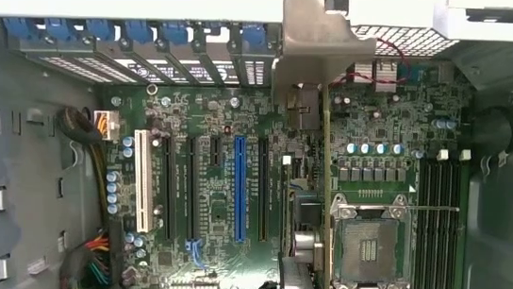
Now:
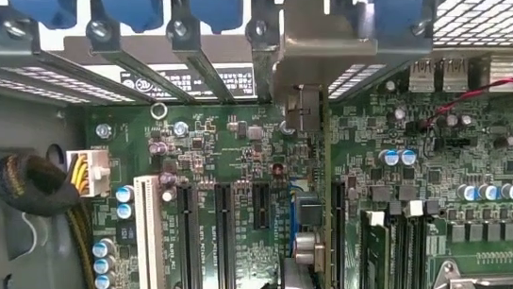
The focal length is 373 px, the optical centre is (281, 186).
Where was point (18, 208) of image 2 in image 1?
[70, 137]
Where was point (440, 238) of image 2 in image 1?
[334, 178]
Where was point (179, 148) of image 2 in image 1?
[164, 114]
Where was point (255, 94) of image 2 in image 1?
[212, 81]
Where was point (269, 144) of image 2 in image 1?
[222, 113]
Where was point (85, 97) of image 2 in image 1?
[108, 78]
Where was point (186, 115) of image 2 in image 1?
[169, 93]
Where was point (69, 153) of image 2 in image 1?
[95, 112]
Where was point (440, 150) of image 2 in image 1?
[334, 120]
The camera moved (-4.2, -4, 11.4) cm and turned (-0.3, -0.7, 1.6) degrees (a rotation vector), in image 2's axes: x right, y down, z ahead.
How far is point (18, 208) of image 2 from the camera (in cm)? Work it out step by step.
In image 1: (70, 137)
Lens distortion: small
With the camera's turn undone = (70, 137) rotated by (0.3, 0.7, -1.6) degrees = (75, 141)
Parallax in y = 141 - 208 = -67 px
Pixels from centre = 141 - 186 = -45 px
Depth = (focal length * move down - pixels from centre * move ahead) / parallax = (373 * (-4) - (-45) * 11.4) / (-67) = (-1492 - (-513)) / (-67) = -979 / (-67) = 14.6 cm
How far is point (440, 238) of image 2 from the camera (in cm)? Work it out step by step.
In image 1: (334, 178)
Lens distortion: small
With the camera's turn undone = (334, 178) rotated by (0.3, 0.7, -1.6) degrees = (338, 174)
Parallax in x = 338 - 440 = -102 px
Pixels from centre = 338 - 281 = 57 px
Depth = (focal length * move right - pixels from centre * move ahead) / parallax = (373 * (-4.2) - 57 * 11.4) / (-102) = (-1566.6 - 649.8) / (-102) = -2216.4 / (-102) = 21.7 cm
